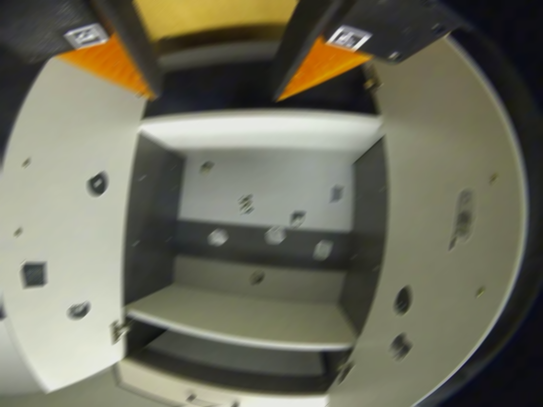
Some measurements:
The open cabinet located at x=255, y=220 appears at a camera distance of 60.9 centimetres.
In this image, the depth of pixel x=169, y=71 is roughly 40.0 centimetres.
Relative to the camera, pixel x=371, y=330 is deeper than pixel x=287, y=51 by 19.9 centimetres.
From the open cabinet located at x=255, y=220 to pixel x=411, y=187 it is 41.4 centimetres.
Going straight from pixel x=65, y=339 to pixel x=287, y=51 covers 46.9 centimetres.
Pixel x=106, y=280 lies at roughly 31.0 centimetres from the camera.
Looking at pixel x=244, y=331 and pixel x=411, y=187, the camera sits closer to pixel x=411, y=187.
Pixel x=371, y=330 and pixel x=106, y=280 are 46.0 centimetres apart.
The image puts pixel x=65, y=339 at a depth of 18.8 centimetres.
